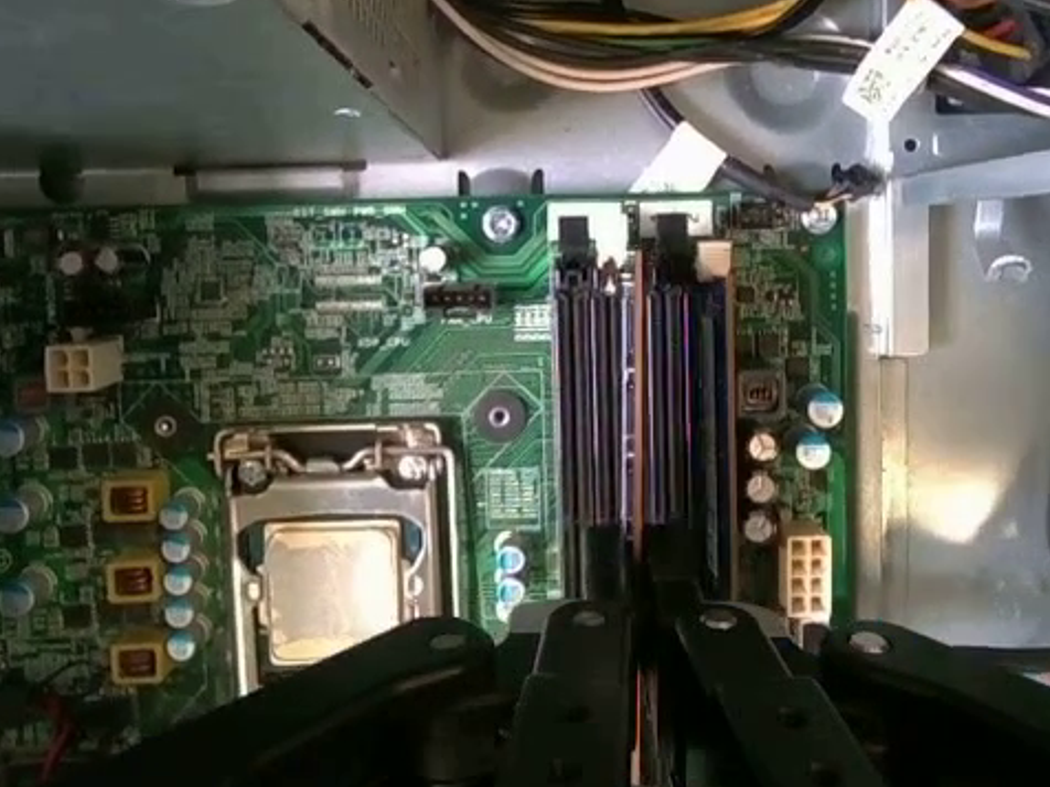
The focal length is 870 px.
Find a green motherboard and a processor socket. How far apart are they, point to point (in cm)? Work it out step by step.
Green motherboard: pixel (135, 413), depth ≈ 19.5 cm
Processor socket: pixel (331, 574), depth ≈ 19.4 cm
Difference across the image ≈ 5.7 cm
Depth difference = 19.5 − 19.4 = 0.1 cm
Straight-line distance = √(difference across the image² + depth difference²) = √(5.7² + 0.1²) = 5.7 cm
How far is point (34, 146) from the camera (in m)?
0.159
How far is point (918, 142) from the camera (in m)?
0.204
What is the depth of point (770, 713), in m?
0.089
